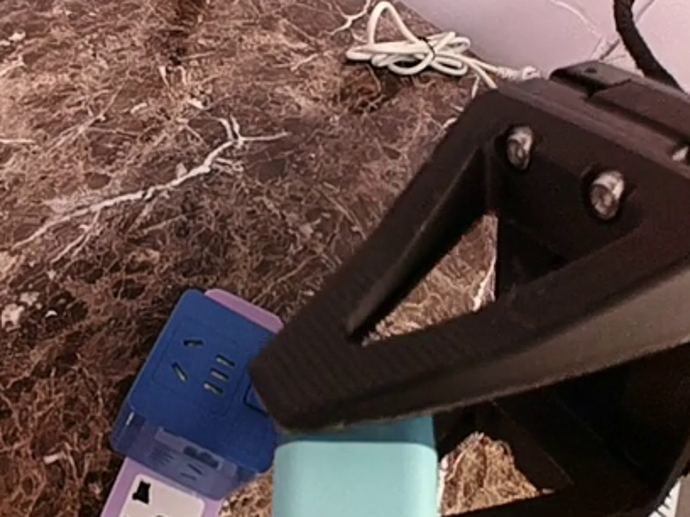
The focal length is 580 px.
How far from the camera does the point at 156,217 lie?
0.355m

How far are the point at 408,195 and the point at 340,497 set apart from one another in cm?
5.4

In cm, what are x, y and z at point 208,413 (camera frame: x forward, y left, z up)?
(20.4, 5.0, -5.6)

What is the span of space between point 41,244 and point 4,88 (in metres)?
0.145

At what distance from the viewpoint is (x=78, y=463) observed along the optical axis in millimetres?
250

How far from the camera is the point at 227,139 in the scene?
1.379 feet

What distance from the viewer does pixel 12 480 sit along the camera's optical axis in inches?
9.10

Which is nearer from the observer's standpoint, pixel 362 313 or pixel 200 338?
pixel 362 313

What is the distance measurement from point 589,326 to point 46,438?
0.863 feet

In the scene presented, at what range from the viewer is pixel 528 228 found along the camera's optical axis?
0.109m

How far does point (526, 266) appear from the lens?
5.42 inches

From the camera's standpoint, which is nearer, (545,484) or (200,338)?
(545,484)

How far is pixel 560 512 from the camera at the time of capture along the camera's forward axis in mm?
118

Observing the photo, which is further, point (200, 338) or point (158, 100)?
point (158, 100)

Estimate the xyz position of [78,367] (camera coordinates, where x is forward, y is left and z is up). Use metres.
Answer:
(0.278, 0.140, -0.056)

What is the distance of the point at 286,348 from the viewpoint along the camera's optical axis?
0.091 m

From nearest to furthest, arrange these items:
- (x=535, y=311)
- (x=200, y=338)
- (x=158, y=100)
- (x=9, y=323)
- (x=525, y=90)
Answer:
1. (x=535, y=311)
2. (x=525, y=90)
3. (x=200, y=338)
4. (x=9, y=323)
5. (x=158, y=100)

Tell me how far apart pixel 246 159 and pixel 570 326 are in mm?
364

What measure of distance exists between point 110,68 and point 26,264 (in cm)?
19.3

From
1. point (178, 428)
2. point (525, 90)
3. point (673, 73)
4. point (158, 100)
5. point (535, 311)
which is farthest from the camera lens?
point (673, 73)

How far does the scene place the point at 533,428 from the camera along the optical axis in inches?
5.45

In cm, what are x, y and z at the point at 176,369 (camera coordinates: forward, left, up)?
(20.8, 6.3, -4.1)

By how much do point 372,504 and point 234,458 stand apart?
129 mm
